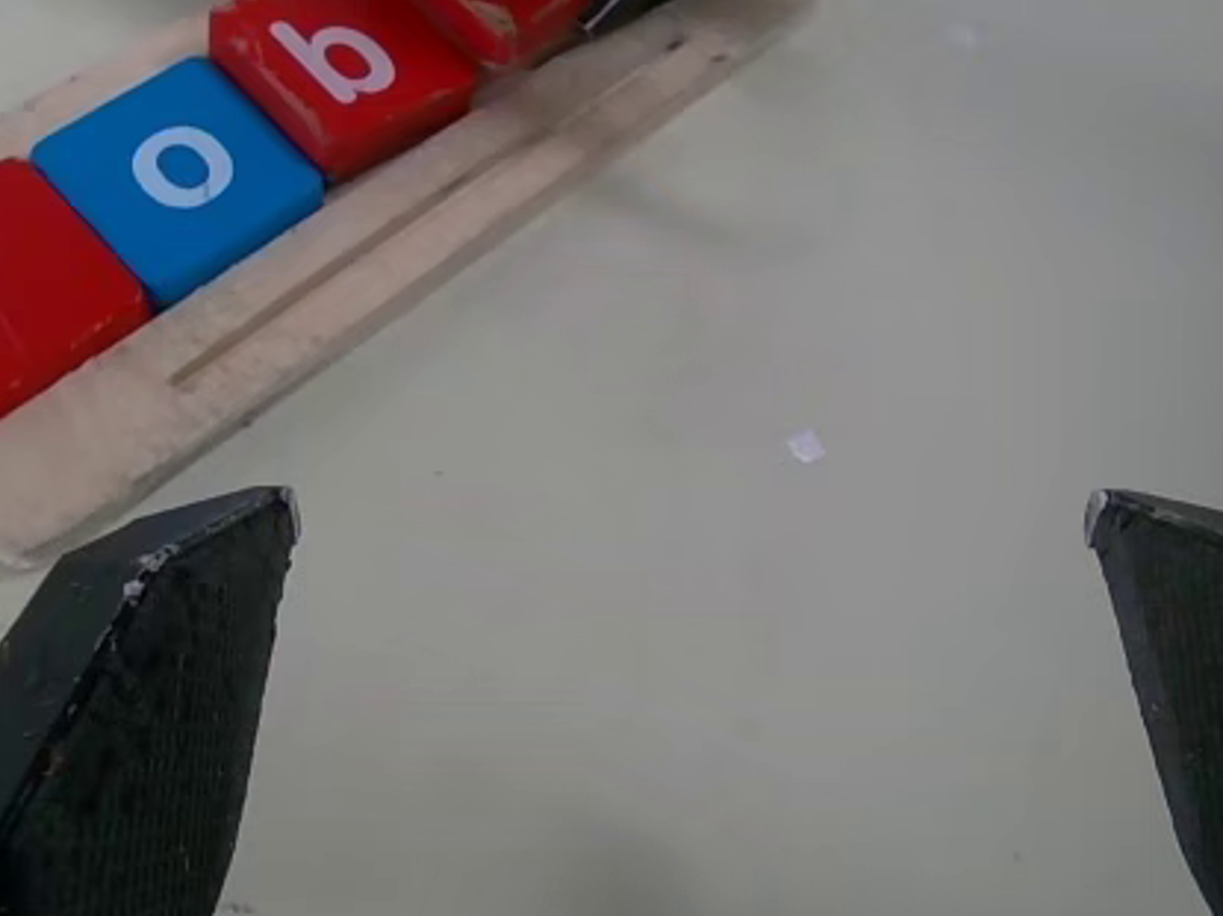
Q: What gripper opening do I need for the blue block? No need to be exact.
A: 30 mm
